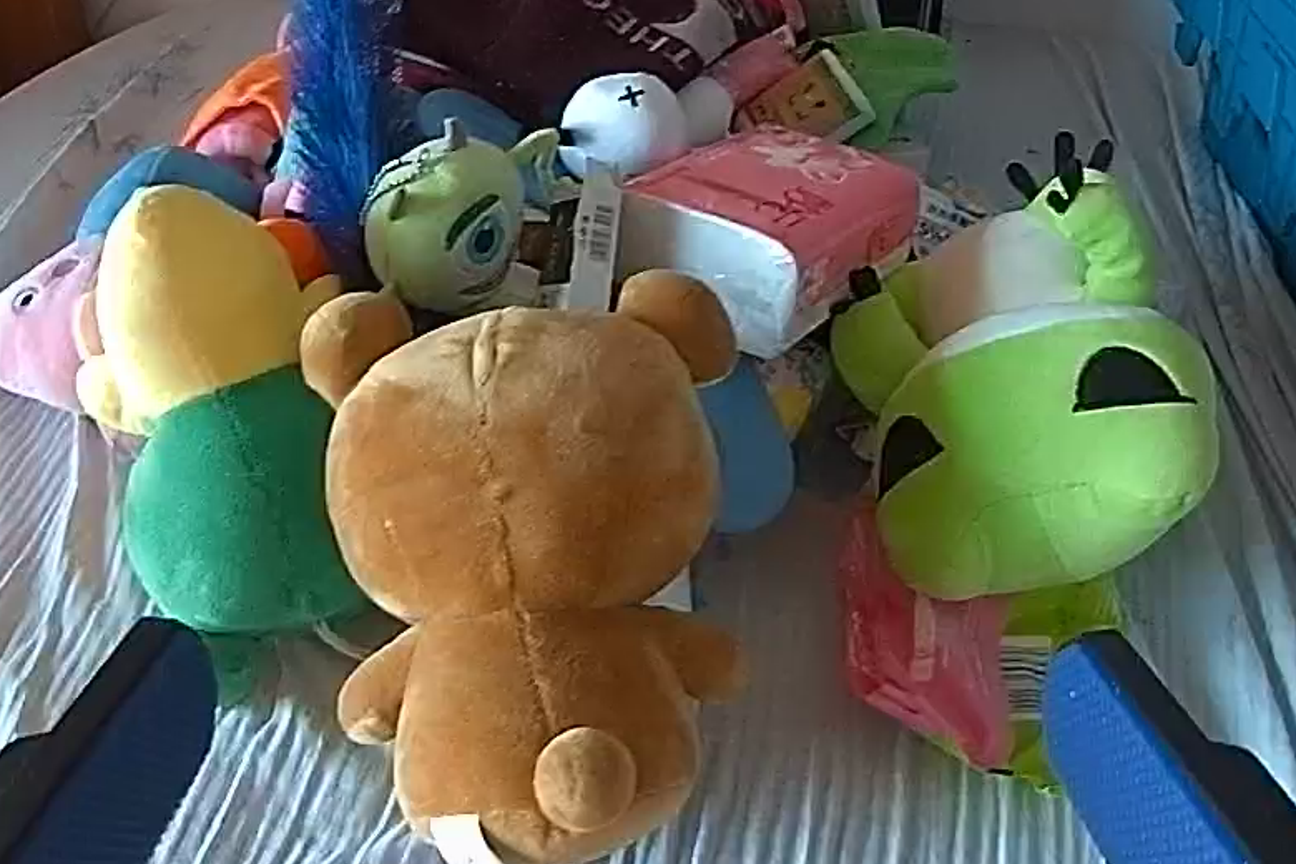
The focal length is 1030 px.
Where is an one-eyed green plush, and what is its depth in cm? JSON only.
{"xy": [451, 223], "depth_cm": 36.8}
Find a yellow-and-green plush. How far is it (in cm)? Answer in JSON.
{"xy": [210, 414], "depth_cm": 34.3}
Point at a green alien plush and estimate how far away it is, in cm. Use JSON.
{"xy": [1040, 431], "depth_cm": 32.1}
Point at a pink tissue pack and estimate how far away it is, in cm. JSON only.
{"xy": [775, 215], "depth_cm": 38.7}
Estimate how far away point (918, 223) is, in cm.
44.3
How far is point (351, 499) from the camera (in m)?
0.30
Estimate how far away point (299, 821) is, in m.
0.32
